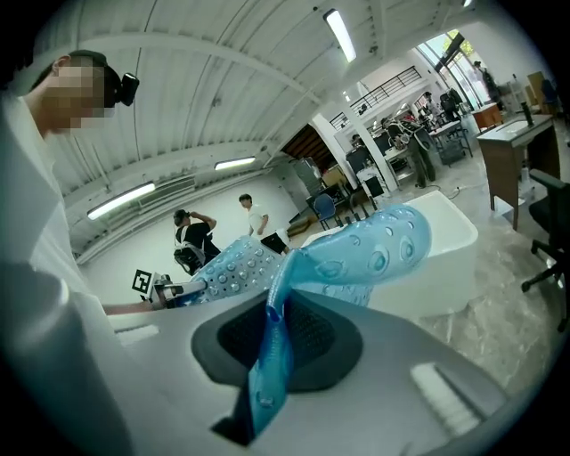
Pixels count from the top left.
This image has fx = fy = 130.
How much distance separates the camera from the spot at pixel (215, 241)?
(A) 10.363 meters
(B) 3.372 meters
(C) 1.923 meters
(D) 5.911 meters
(B) 3.372 meters

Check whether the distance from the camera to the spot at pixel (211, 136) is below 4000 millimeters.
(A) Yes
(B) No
(A) Yes

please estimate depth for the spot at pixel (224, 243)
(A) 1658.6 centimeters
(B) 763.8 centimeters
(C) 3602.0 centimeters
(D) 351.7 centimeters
(D) 351.7 centimeters

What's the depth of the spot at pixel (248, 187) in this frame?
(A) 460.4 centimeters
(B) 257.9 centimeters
(A) 460.4 centimeters

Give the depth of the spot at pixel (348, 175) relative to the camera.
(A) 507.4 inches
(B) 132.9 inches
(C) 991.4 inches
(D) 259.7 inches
(B) 132.9 inches

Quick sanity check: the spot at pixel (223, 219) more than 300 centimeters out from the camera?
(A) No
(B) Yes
(B) Yes

